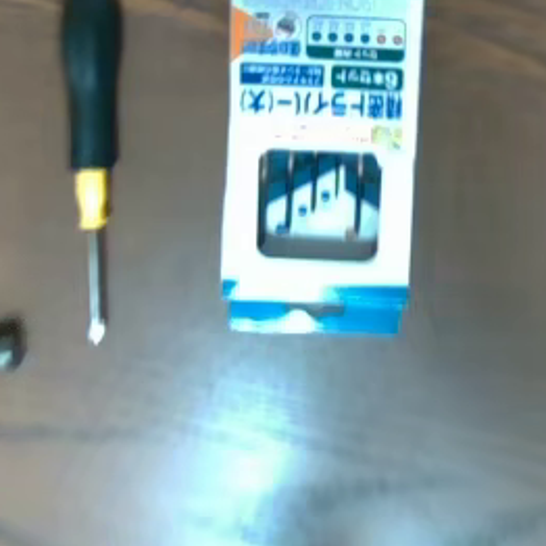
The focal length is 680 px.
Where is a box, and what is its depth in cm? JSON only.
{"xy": [328, 26], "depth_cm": 26.5}
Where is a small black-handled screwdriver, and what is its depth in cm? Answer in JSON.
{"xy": [90, 19], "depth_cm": 27.5}
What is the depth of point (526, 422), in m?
0.304
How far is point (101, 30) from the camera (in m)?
0.277
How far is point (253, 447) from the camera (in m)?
0.306
